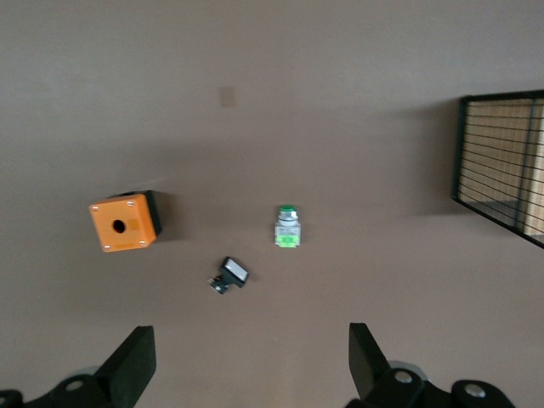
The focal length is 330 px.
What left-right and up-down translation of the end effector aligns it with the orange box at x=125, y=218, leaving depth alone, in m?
Roughly 0.214 meters to the left and 0.017 meters up.

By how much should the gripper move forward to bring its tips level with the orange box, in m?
0.330 meters along the approach axis.

